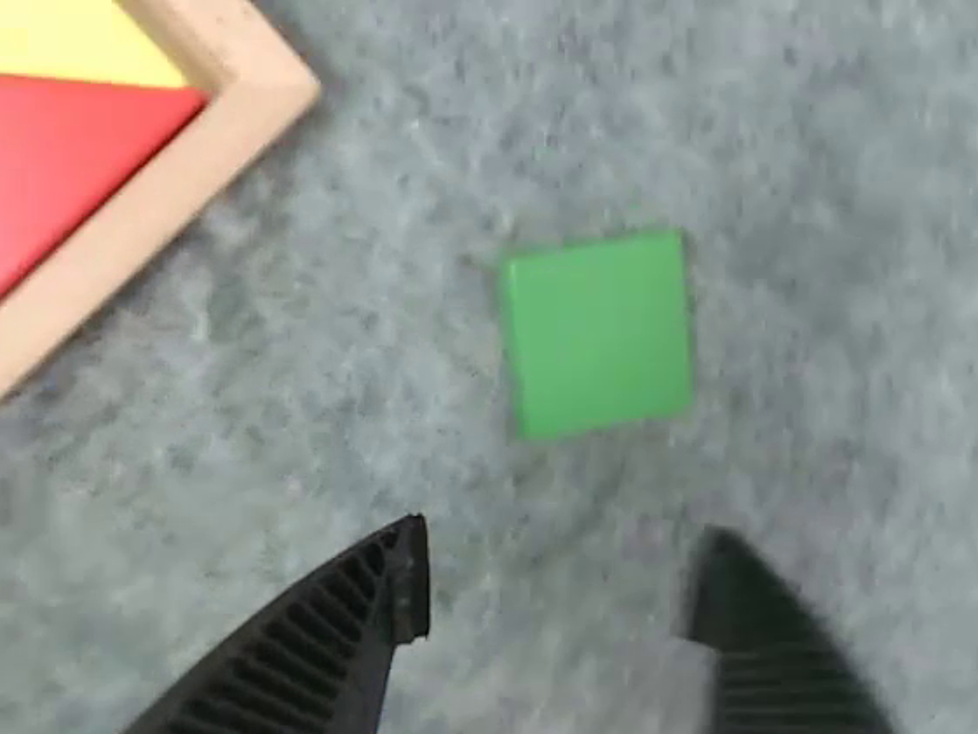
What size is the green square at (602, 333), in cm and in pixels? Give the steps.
True size ≈ 3.8 cm
Endpoints: (504, 351), (691, 318)
Apparent size = √((691 - 504)² + (351 - 318)²) = 190 px
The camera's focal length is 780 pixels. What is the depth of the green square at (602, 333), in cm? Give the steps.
Depth = focal length × true size / apparent size = 780 × 3.8 / 190 = 15.6 cm
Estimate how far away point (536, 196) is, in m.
0.15
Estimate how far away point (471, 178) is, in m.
0.15
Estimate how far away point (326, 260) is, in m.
0.14
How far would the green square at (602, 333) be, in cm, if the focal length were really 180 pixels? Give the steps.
Depth = focal length × true size / apparent size = 180 × 3.8 / 190 = 3.6 cm
